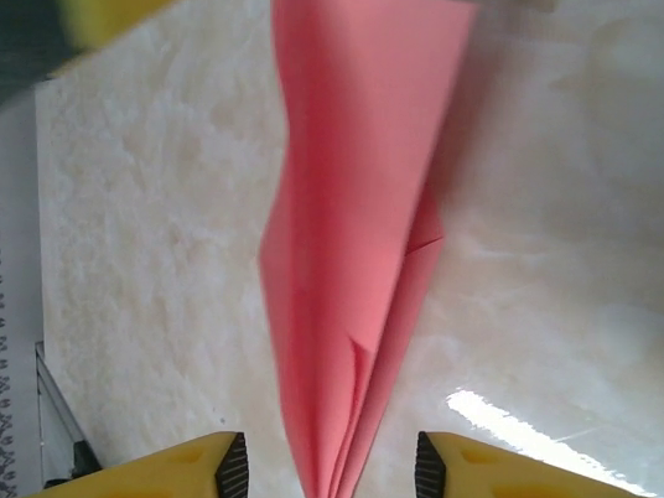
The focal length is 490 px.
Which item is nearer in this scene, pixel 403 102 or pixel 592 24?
pixel 592 24

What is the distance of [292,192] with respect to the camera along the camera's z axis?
7.46 inches

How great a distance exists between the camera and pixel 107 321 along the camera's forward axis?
15.88 inches

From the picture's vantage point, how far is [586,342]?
11.8 cm

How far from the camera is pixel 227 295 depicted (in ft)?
0.81

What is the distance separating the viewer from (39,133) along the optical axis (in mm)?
530

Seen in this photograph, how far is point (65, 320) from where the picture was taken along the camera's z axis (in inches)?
20.20

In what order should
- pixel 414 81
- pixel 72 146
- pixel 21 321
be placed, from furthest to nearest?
1. pixel 21 321
2. pixel 72 146
3. pixel 414 81

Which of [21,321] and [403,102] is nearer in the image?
[403,102]

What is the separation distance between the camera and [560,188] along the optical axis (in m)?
0.12

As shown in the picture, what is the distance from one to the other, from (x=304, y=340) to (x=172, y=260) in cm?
13.8

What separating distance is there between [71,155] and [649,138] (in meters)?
0.46

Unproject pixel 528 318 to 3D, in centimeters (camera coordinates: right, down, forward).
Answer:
(5.2, 1.9, 12.9)

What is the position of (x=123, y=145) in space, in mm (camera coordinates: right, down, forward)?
(-147, -73, 345)

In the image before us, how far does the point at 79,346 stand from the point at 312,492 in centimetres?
37.0

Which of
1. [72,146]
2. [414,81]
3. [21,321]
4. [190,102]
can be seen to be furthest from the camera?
[21,321]

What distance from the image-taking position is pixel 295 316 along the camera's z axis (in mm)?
195

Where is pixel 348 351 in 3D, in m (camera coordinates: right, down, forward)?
(0.006, 0.036, 0.172)

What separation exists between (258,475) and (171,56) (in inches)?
9.09

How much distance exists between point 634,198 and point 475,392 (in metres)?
0.07

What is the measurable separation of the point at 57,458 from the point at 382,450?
58.7 cm

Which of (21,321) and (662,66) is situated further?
(21,321)

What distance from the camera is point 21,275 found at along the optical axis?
612mm
